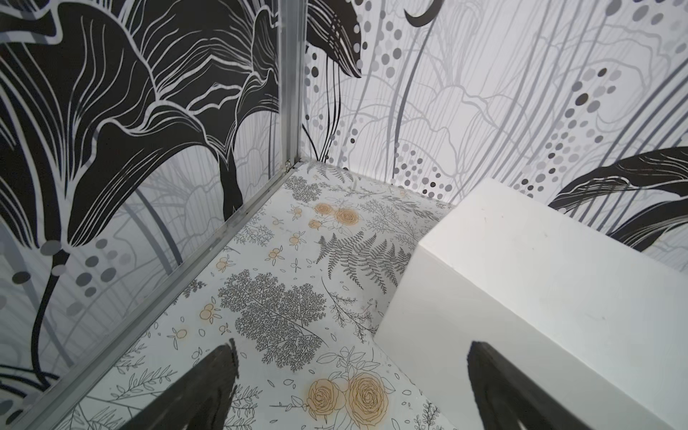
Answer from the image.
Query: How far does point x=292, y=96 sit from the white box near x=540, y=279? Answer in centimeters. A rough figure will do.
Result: 46 cm
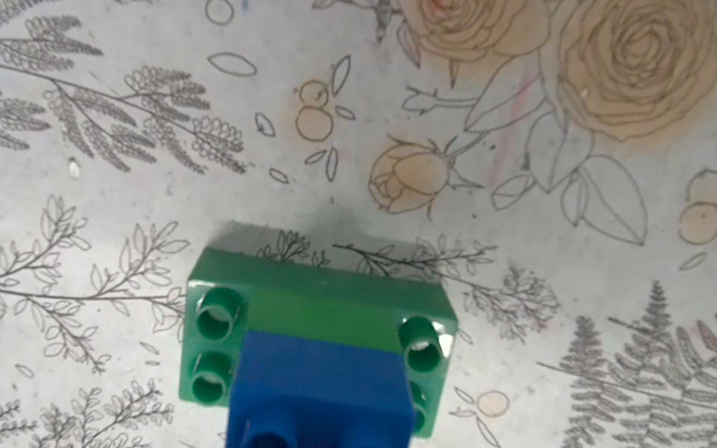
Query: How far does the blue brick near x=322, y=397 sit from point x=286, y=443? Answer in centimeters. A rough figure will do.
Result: 1 cm
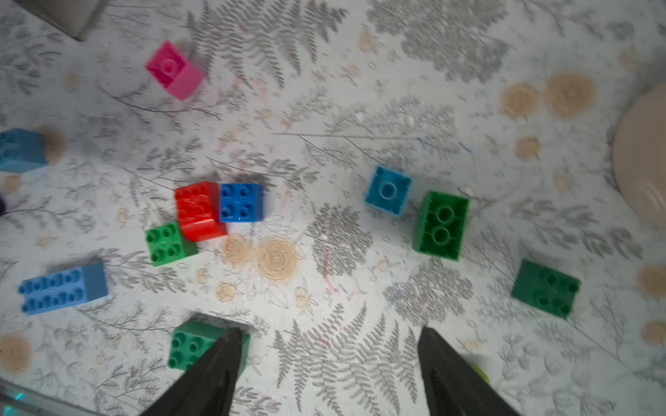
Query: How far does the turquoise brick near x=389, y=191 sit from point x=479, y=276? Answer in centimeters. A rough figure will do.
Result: 11 cm
